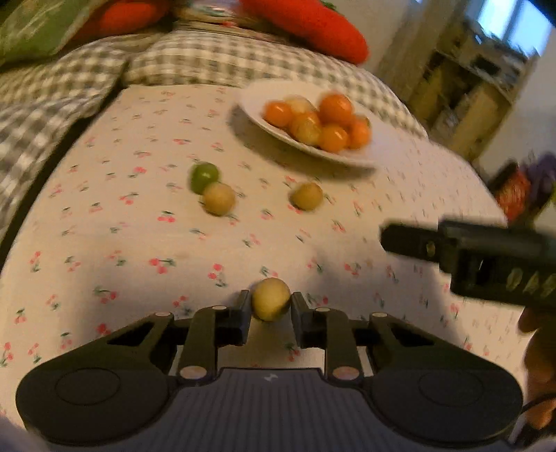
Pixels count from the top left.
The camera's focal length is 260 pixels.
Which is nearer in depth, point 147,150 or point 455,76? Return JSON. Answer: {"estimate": "point 147,150"}
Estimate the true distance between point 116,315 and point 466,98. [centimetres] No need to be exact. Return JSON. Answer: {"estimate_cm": 214}
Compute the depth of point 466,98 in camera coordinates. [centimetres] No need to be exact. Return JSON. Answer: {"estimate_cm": 124}
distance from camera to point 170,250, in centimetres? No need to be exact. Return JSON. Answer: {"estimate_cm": 18}
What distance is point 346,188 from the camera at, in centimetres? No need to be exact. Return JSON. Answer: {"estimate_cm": 28}
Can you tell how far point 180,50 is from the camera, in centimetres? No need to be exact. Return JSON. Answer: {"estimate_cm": 31}
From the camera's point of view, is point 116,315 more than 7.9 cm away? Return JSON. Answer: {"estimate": true}
